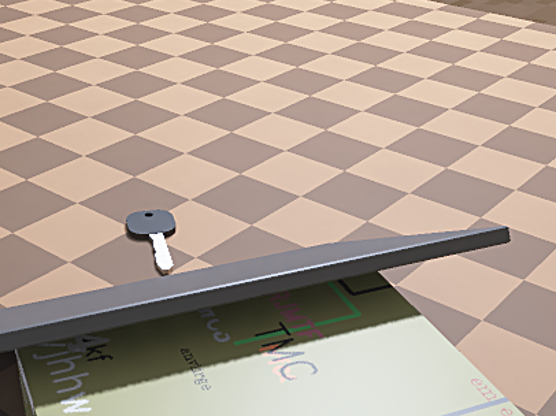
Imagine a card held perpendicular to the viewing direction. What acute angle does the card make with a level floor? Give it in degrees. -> 62°
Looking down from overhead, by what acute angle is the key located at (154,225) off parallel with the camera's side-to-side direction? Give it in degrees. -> 74°
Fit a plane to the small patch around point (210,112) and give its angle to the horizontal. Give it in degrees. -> 0°
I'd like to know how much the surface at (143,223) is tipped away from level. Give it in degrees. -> 2°
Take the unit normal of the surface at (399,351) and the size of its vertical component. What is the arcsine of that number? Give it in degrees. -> 90°
